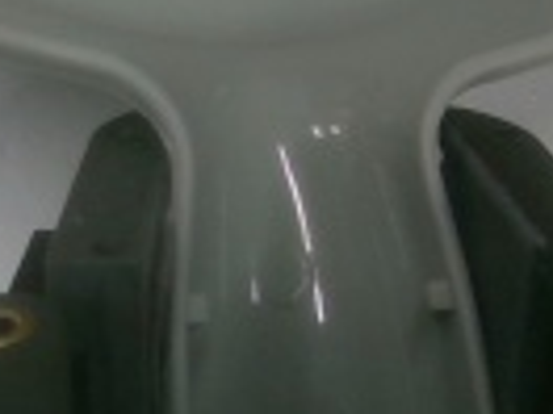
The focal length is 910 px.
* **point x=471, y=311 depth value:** 0.082 meters
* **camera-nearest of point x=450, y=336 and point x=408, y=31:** point x=450, y=336
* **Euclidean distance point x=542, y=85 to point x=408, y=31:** 0.041 meters
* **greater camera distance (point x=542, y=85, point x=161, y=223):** point x=542, y=85
